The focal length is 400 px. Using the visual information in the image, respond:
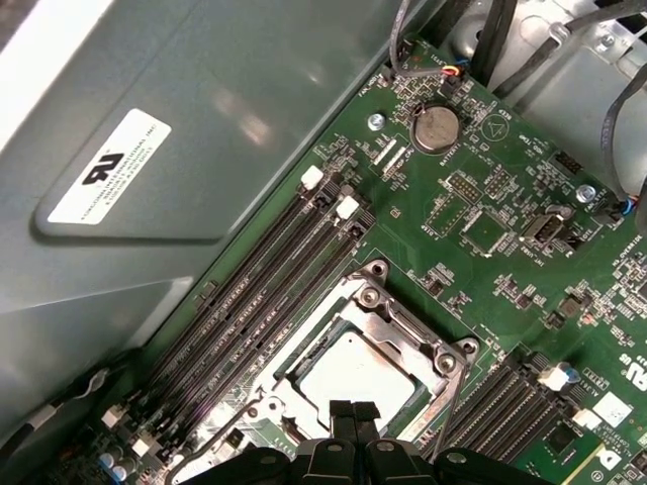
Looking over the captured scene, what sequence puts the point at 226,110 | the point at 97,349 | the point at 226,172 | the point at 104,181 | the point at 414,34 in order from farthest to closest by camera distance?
the point at 414,34 → the point at 97,349 → the point at 226,172 → the point at 226,110 → the point at 104,181

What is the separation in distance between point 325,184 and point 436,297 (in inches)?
2.94

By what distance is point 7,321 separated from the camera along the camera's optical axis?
3.85 inches

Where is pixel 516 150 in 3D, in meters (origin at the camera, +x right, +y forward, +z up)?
(0.089, 0.183, 0.045)

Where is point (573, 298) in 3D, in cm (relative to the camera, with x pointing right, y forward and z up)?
(11.4, 18.1, -2.3)

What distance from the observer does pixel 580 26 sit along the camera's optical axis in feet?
0.617

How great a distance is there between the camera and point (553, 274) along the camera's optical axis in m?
0.182

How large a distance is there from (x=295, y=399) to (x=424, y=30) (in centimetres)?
19.3

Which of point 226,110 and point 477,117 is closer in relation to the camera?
point 226,110

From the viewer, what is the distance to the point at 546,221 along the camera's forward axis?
170 millimetres

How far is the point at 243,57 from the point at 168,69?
0.024 m

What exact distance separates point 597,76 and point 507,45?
45mm

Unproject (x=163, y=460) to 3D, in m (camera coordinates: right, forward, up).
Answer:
(-0.075, 0.185, -0.099)

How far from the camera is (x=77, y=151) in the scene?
7.5cm

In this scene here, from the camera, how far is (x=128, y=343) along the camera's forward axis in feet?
0.648

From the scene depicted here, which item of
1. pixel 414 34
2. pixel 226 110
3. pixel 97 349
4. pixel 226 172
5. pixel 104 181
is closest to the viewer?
pixel 104 181

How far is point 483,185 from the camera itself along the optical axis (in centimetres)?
18.5

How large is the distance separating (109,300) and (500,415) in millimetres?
172

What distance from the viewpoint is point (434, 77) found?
18.6 centimetres

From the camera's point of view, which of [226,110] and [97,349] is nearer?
[226,110]

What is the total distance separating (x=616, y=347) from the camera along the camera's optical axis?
0.180m

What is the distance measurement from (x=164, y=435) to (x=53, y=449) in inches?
2.50
